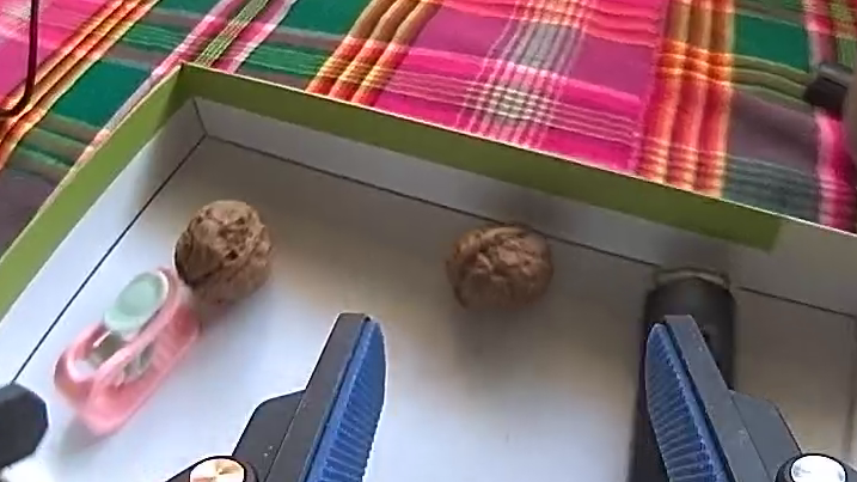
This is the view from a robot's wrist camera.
1. More than 4 cm wide: is that true of the walnut at (497,267)? (Y/N)
N
2. Depth of the walnut at (497,267) from the viewer? A rough figure will do. Answer in a sentence.
By my estimate, the walnut at (497,267) is 19 cm from the camera.
